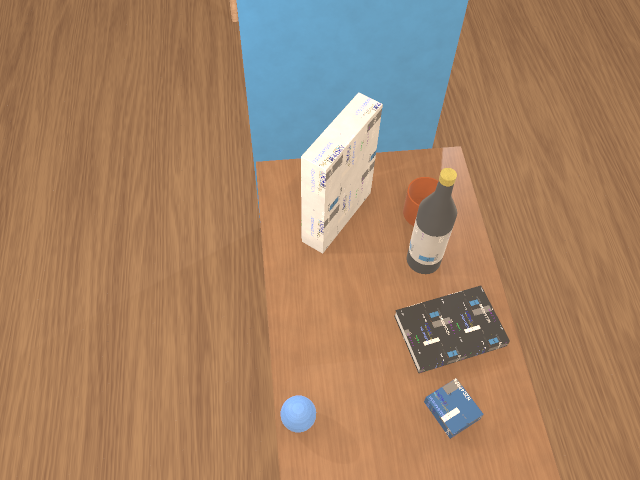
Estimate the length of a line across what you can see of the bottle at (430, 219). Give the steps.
Real size ≈ 7.2 cm
Endpoints: (417, 216), (453, 225)
Size in the image = √((453 − 417)² + (225 − 216)²) = 37 px
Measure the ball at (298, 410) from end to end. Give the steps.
Real size ≈ 6.6 cm
Endpoints: (298, 395), (298, 432)
Size in the image = 432 − 395 = 37 px
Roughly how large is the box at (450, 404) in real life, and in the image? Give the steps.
Real size ≈ 8.4 cm
Endpoints: (440, 389), (467, 427)
Size in the image = √((467 − 440)² + (427 − 389)²) = 47 px
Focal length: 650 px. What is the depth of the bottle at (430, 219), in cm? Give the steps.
Distance = focal length × real size ÷ size in the image = 650 × 7.2 ÷ 37 = 126.5 cm
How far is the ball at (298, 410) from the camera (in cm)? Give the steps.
Distance = focal length × real size ÷ size in the image = 650 × 6.6 ÷ 37 = 115.9 cm
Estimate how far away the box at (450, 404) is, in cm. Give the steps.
Distance = focal length × real size ÷ size in the image = 650 × 8.4 ÷ 47 = 116.2 cm
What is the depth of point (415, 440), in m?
1.221
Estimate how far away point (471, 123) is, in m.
2.502
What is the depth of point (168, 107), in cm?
252.0
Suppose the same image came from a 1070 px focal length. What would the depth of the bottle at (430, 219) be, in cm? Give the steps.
Distance = focal length × real size ÷ size in the image = 1070 × 7.2 ÷ 37 = 208.2 cm
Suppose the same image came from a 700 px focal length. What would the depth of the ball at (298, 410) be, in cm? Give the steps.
Distance = focal length × real size ÷ size in the image = 700 × 6.6 ÷ 37 = 124.9 cm
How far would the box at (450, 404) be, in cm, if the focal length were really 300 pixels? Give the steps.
Distance = focal length × real size ÷ size in the image = 300 × 8.4 ÷ 47 = 53.6 cm
